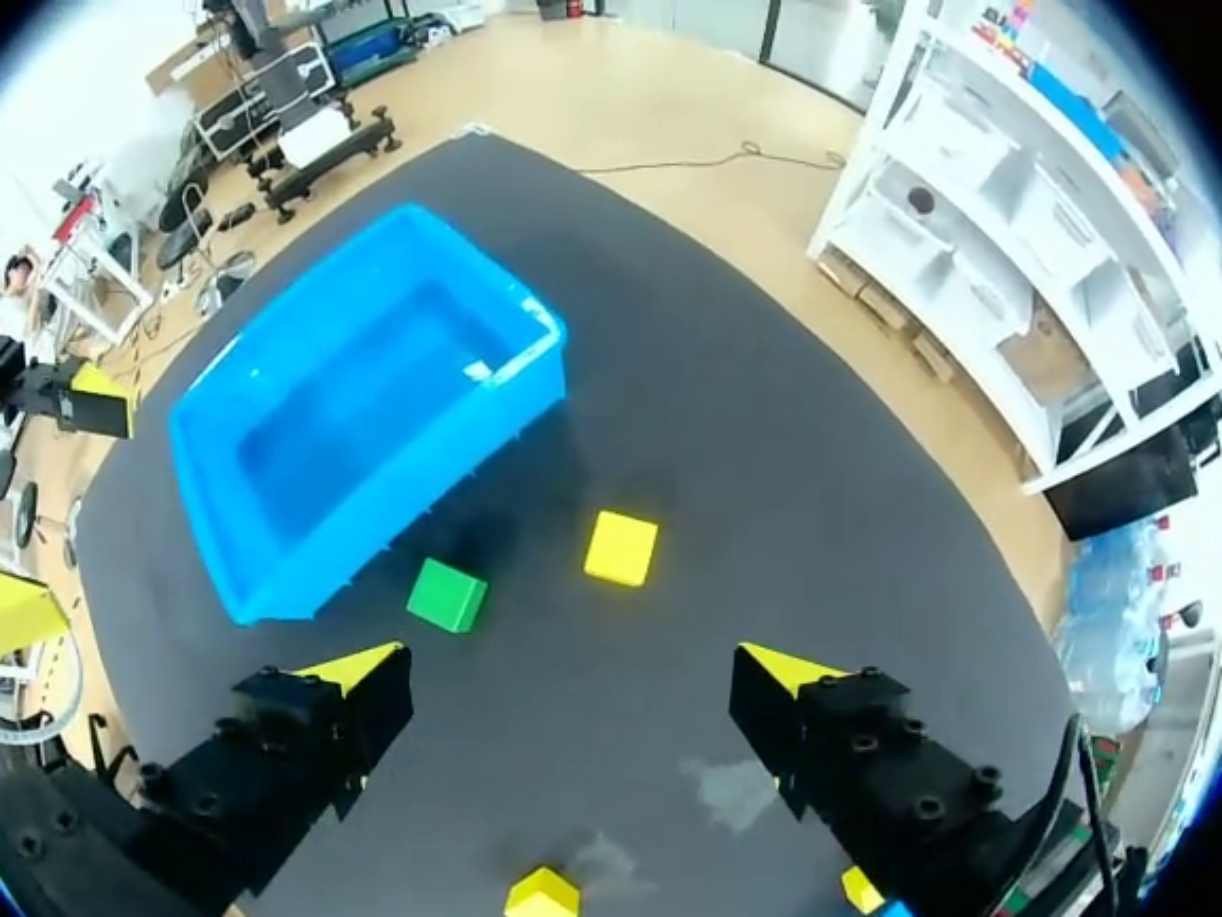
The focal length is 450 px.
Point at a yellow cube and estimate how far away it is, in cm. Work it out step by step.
Location: (622, 540)
Endpoints: (613, 579), (630, 518)
Span in pixels = √((630 − 613)² + (579 − 518)²) = 63 px
True span ≈ 3.1 cm
Depth = focal length × true span / span in pixels = 450 × 3.1 / 63 = 22.1 cm
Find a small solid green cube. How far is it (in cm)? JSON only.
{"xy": [448, 595], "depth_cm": 21.5}
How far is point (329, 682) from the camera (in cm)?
7.2
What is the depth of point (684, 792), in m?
0.204
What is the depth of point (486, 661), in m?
0.228
